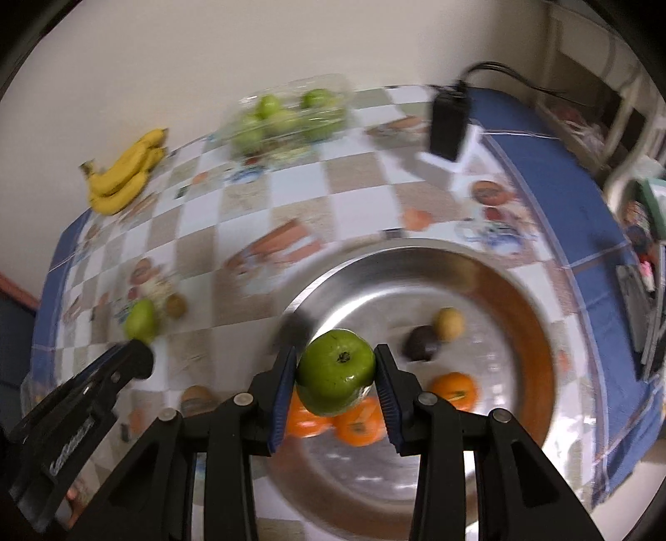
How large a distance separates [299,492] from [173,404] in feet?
0.49

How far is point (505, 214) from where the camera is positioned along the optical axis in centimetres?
21.6

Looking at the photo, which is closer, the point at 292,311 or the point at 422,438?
the point at 422,438

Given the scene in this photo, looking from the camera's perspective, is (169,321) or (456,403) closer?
(456,403)

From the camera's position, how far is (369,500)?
14.1cm

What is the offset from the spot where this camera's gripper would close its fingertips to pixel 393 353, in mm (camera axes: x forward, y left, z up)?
(57, -46, -15)

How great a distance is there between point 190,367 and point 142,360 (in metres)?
0.09

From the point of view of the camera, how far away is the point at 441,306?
192 millimetres

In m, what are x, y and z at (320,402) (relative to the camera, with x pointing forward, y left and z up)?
(0.100, 0.005, -0.049)

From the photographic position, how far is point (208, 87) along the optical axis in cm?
30.1

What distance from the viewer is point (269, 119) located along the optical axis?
0.843ft

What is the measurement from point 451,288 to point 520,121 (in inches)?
14.54

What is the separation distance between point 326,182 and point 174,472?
27.8cm

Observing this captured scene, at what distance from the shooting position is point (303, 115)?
25.1cm

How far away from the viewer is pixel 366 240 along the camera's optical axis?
229 millimetres

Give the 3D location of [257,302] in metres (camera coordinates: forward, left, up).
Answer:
(0.224, 0.068, -0.015)

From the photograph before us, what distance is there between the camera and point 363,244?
8.96 inches

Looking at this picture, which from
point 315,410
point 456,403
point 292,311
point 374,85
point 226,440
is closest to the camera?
point 226,440

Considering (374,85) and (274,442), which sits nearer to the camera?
(274,442)

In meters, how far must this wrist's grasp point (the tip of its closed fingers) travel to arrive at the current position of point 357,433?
0.06

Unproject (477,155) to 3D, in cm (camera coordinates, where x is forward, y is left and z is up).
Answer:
(25.3, -18.3, 16.4)

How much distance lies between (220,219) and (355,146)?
187mm

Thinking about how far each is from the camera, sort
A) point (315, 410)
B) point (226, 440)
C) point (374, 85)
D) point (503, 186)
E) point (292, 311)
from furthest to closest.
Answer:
point (374, 85)
point (503, 186)
point (292, 311)
point (315, 410)
point (226, 440)

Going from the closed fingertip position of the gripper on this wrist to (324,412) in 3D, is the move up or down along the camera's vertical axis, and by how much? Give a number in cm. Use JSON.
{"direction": "down", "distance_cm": 1.9}

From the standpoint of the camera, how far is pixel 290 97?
31.4cm

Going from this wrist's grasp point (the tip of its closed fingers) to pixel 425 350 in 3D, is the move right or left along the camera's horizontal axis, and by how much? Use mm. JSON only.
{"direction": "right", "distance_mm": 64}

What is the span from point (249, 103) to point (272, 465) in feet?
1.49
